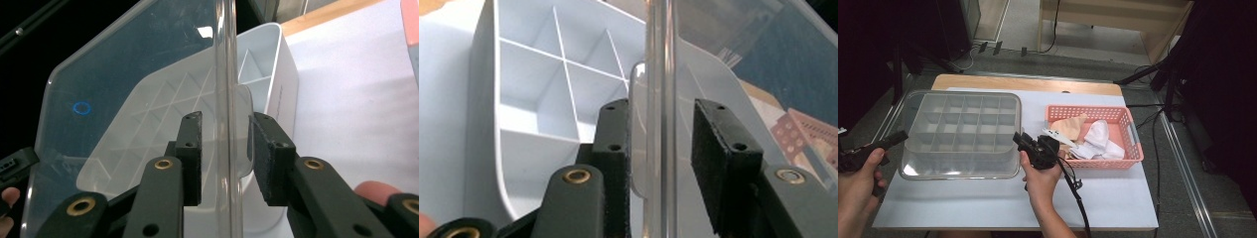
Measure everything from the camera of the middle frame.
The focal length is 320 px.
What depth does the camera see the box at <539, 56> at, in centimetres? about 24.2 cm
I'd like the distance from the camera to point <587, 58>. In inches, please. about 13.7 in
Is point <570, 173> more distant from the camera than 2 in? yes
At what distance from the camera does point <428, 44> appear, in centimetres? about 25.4 cm
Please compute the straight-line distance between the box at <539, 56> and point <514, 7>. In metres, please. about 0.072 m
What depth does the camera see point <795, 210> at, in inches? about 2.4 in
